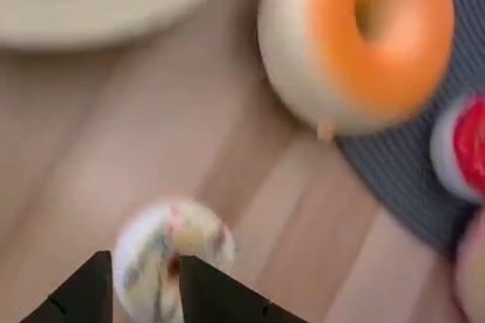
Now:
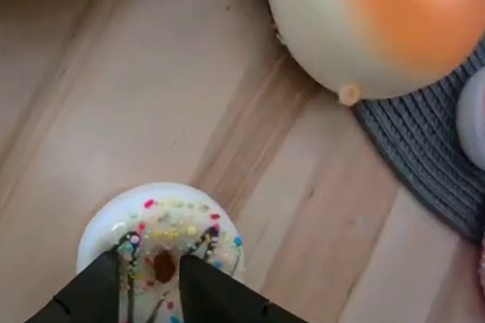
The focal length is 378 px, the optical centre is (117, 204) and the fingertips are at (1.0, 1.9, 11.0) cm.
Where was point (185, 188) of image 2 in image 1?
[190, 203]
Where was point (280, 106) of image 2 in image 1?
[271, 139]
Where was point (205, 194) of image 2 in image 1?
[208, 209]
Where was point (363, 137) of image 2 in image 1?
[346, 166]
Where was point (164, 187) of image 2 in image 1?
[173, 202]
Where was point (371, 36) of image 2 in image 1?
[340, 88]
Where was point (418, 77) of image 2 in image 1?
[382, 117]
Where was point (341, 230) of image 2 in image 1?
[326, 242]
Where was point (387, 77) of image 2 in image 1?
[356, 120]
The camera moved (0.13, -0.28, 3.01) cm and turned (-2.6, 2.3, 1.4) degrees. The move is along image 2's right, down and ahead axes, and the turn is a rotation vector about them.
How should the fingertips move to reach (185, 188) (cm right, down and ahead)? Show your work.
Match in image 1: (190, 203)
Lens distortion: small
Without the rotation = (190, 203) rotated by (2.6, -2.3, -1.4) degrees = (174, 184)
Parallax in x = 174 − 185 = -11 px
Pixels from centre = 174 − 117 = 57 px
Depth = (focal length × move right − pixels from centre × move ahead) / parallax = (378 × 0.13 − 57 × 3.01) / (-11) = (49.14 − 171.57) / (-11) = -122.43 / (-11) = 11.1 cm
Right of the camera = (x − centre x) × depth / focal length = (185 − 117) × 11.1 / 378 = 2.0 cm
Down from the camera = (y − centre y) × depth / focal length = (188 − 204) × 11.1 / 378 = -0.5 cm
Offset = (right, down, depth) − fingertips = (2.0, -0.5, 11.1) − (1.0, 1.9, 11.0) = (1.0, -2.4, 0.1) cm
Between the fingers? no
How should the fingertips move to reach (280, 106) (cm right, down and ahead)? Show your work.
Match in image 1: (271, 139)
Lens distortion: small
Without the rotation = (271, 139) rotated by (2.6, -2.3, -1.4) degrees = (253, 119)
Parallax in x = 253 − 280 = -27 px
Pixels from centre = 253 − 117 = 136 px
Depth = (focal length × move right − pixels from centre × move ahead) / parallax = (378 × 0.13 − 136 × 3.01) / (-27) = (49.14 − 409.36) / (-27) = -360.22 / (-27) = 13.3 cm
Right of the camera = (x − centre x) × depth / focal length = (280 − 117) × 13.3 / 378 = 5.7 cm
Down from the camera = (y − centre y) × depth / focal length = (106 − 204) × 13.3 / 378 = -3.4 cm
Offset = (right, down, depth) − fingertips = (5.7, -3.4, 13.3) − (1.0, 1.9, 11.0) = (4.7, -5.3, 2.3) cm
Between the fingers? no
